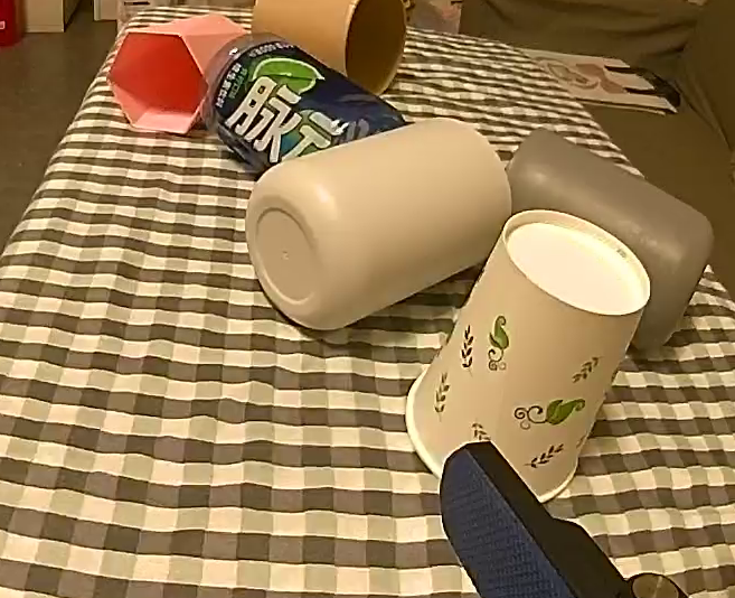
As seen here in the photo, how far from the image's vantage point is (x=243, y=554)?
197 mm

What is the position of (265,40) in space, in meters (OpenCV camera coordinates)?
(-0.051, -0.140, 0.354)

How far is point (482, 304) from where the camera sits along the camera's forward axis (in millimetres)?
215

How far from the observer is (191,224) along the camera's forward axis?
1.064 ft

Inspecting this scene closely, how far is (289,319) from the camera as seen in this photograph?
0.28m

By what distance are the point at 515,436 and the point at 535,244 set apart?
61 millimetres

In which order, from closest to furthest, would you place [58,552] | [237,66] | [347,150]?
[58,552]
[347,150]
[237,66]

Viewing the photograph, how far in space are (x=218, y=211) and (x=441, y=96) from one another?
24.8 centimetres

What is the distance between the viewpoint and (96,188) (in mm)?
331

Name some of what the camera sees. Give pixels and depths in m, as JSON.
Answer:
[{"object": "checked table", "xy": [192, 473], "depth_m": 0.216}, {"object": "white cup", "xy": [371, 221], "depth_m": 0.256}, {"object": "blue drink cup", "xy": [288, 120], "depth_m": 0.319}, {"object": "brown paper cup", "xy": [332, 30], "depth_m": 0.434}, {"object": "grey cup", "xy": [618, 215], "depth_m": 0.294}, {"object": "pink cup", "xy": [165, 69], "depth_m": 0.380}]

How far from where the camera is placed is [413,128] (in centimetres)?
29.7

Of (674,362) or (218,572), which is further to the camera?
(674,362)

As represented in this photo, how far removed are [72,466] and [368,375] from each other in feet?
0.39

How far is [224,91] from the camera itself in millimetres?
345

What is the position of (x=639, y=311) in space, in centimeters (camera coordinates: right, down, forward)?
(8.4, 0.5, 20.0)

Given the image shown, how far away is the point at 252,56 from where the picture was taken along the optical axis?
343 mm

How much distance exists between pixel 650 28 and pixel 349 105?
4.219 feet

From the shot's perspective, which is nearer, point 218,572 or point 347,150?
point 218,572
